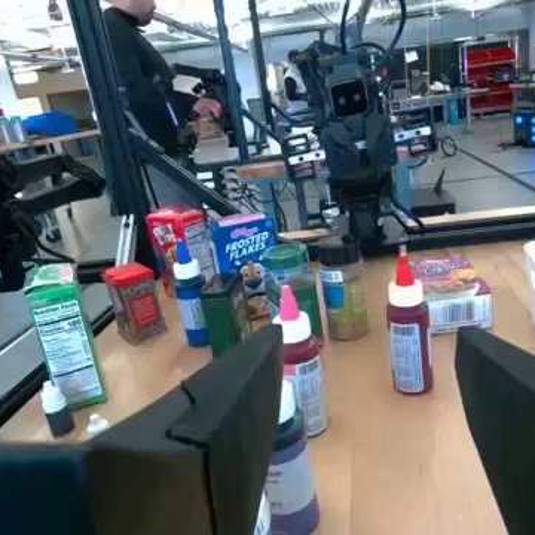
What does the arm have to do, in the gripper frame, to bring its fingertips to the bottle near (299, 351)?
33 mm to the left, 127 mm down, 211 mm forward.
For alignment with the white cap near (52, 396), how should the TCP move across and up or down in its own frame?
248 mm to the left, 194 mm down.
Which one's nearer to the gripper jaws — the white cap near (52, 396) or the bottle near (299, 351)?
The bottle.
